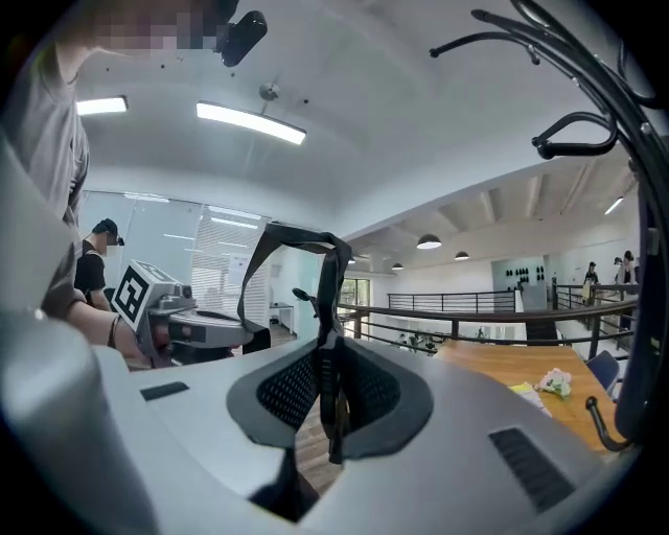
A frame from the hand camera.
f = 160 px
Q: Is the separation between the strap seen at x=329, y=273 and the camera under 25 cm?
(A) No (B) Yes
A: B
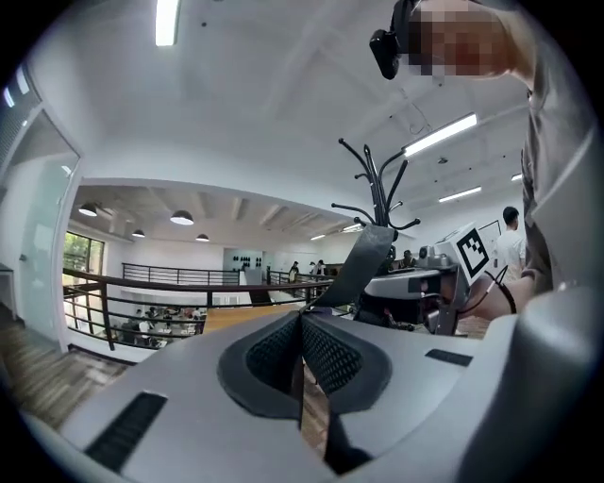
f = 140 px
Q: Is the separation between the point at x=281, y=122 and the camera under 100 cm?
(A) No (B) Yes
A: A
